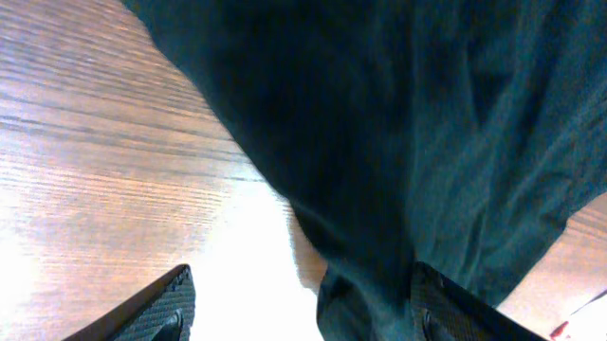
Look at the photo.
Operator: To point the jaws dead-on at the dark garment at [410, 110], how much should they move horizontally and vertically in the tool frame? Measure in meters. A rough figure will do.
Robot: right 0.06 m and up 0.03 m
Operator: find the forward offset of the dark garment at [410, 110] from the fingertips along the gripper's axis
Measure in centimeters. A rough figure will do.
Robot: 9 cm
